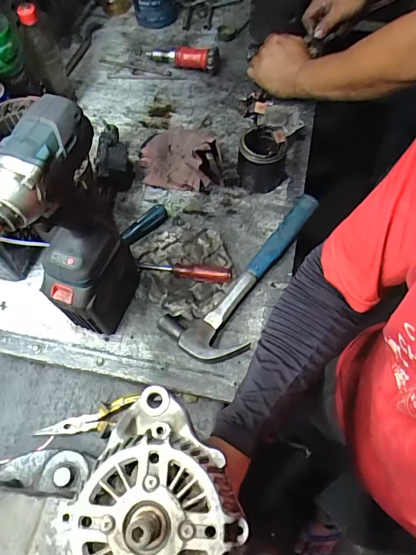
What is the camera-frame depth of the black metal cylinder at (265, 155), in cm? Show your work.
Opposite edges: (262, 126), (262, 193)
Actual size across the view ~ 11.3 cm
Size in pixels = 193 - 126 = 67 px
Focal length ~ 410 px
Depth = focal length * actual size / size in pixels = 410 * 11.3 / 67 = 69.1 cm
